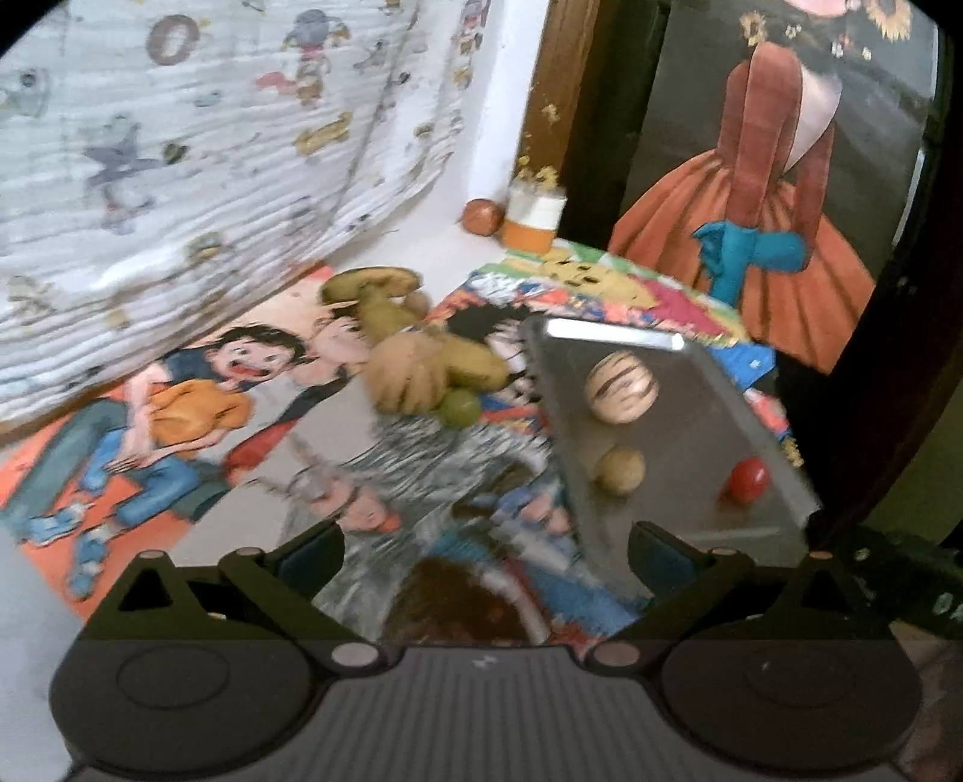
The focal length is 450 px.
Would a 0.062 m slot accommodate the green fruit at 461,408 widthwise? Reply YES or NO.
YES
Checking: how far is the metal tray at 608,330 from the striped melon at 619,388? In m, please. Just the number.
0.154
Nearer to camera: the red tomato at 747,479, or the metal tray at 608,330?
red tomato
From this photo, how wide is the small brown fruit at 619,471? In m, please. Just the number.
0.032
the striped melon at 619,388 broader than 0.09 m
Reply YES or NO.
NO
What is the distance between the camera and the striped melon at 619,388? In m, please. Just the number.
0.301
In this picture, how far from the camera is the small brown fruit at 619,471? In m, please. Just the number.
0.258
